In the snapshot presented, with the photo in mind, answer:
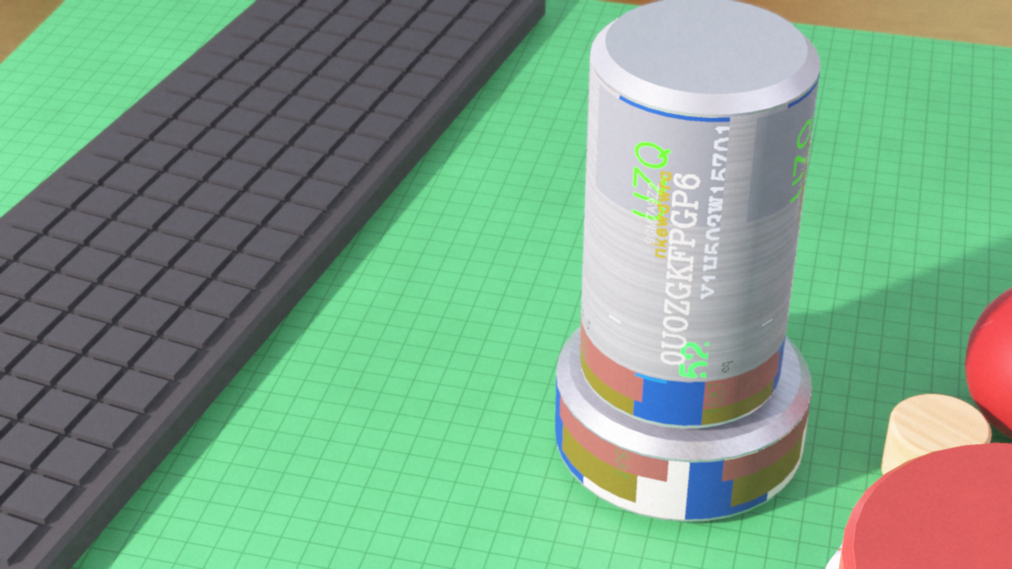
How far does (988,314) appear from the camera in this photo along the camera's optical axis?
555mm

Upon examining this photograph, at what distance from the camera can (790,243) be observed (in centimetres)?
49.2

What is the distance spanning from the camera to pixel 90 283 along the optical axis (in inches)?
24.20

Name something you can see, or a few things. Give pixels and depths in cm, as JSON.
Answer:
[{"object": "can", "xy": [693, 208], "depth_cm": 46.7}]

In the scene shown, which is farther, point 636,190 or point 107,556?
point 107,556

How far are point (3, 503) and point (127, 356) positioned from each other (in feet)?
0.256

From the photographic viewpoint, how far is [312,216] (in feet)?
2.135

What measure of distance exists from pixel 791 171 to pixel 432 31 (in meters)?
0.337

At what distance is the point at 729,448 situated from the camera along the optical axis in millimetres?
518

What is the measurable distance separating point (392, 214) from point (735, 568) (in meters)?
0.233

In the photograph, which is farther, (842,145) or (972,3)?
(972,3)

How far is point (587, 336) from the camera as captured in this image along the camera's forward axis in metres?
0.523

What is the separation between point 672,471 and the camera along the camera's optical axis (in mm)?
520

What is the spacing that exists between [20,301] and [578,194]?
231 millimetres

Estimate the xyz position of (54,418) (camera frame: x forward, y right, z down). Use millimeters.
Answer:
(553, -152, 45)

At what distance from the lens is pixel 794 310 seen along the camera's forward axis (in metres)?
0.630

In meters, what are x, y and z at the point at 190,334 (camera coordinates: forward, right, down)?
(0.590, -0.113, 0.018)

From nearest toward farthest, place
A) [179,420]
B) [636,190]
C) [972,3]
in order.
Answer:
[636,190] → [179,420] → [972,3]
